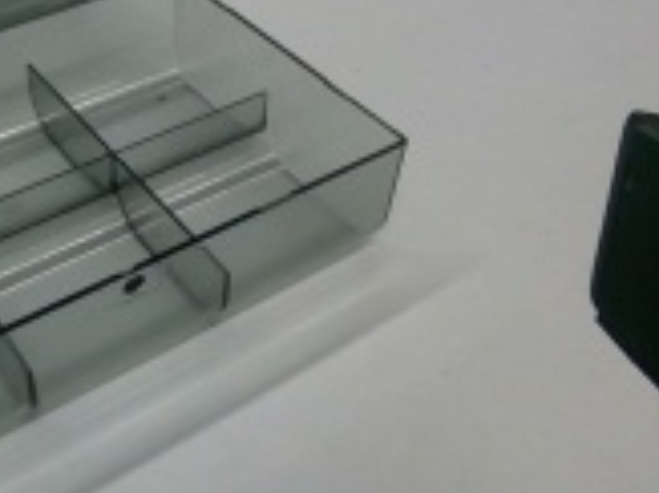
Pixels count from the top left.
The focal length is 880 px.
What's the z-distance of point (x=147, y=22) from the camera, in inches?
about 12.5 inches
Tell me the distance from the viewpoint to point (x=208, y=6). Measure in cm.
about 30.2 centimeters
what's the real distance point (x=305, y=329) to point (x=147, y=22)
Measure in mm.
about 136 millimeters
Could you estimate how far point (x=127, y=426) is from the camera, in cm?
about 23.1 centimeters
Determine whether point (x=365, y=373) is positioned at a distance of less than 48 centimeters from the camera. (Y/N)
Y
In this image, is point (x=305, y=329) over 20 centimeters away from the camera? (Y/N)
Y
